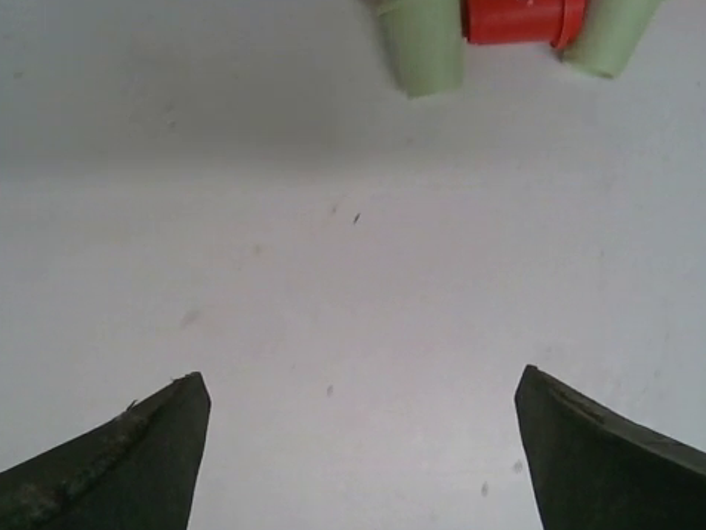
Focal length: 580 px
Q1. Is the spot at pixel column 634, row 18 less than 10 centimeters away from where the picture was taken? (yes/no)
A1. No

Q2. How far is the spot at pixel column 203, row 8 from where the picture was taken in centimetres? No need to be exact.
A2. 25

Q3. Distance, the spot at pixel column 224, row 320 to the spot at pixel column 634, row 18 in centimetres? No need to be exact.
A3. 22

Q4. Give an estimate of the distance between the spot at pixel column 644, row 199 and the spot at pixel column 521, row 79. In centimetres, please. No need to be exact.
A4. 8

